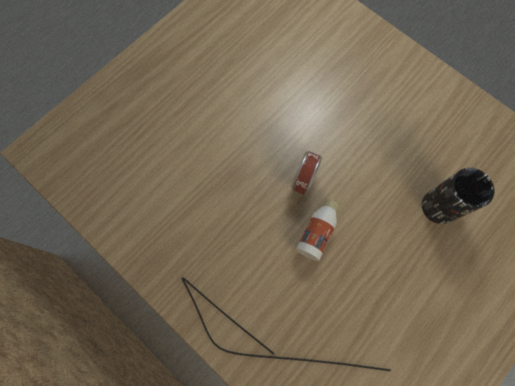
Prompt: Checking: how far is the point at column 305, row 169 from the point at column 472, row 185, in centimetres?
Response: 31.2

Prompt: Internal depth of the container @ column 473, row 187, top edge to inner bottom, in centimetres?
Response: 12.8

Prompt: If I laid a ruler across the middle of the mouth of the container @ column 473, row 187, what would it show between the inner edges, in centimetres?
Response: 6.5

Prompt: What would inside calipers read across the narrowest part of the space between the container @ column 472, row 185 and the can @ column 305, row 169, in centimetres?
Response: 22.3

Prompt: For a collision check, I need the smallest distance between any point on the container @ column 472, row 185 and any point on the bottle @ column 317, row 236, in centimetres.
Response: 17.5

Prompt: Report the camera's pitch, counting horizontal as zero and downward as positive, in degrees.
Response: 73

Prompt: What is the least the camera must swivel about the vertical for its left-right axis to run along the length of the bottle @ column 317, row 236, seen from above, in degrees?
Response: 62

